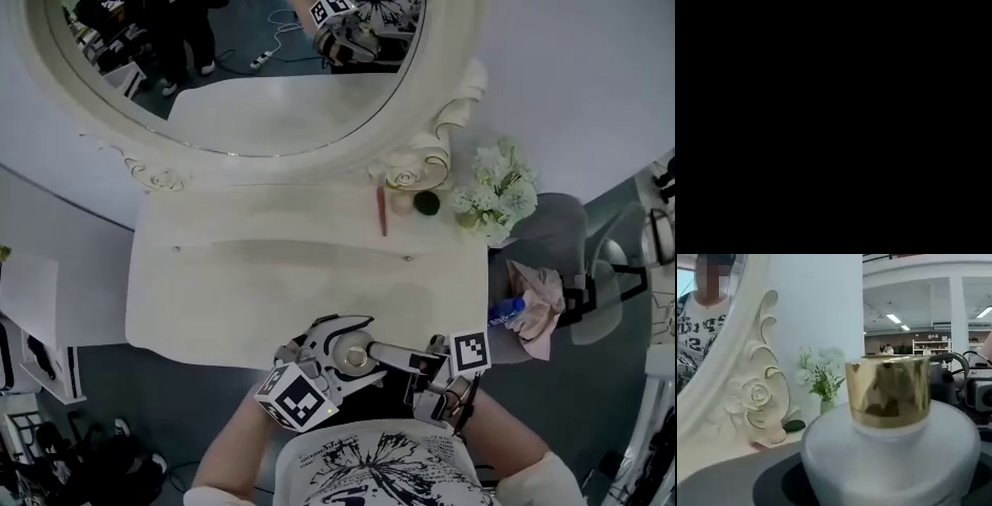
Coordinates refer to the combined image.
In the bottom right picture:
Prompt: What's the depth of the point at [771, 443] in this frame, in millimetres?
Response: Looks like 297 millimetres.

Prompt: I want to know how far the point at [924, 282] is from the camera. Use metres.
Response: Maybe 1.945 metres.

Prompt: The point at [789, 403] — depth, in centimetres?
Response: Roughly 37.7 centimetres.

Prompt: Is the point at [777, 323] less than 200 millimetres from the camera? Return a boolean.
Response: False

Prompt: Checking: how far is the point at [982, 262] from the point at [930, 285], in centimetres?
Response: 113.6 centimetres

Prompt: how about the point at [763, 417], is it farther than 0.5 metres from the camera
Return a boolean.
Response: False

